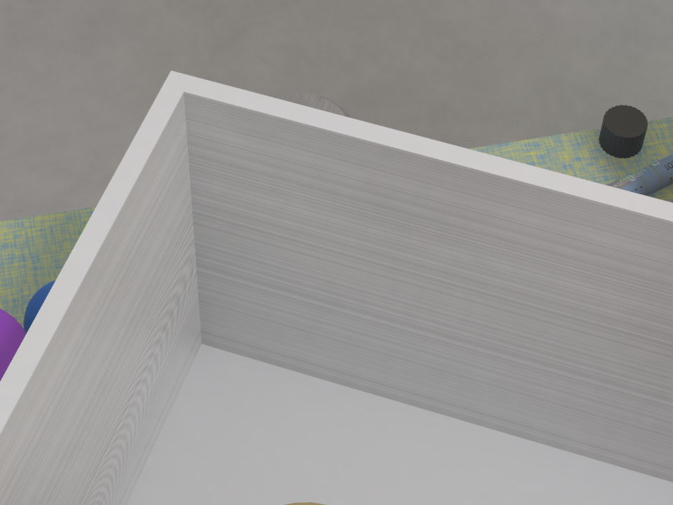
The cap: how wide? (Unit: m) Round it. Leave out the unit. 0.03
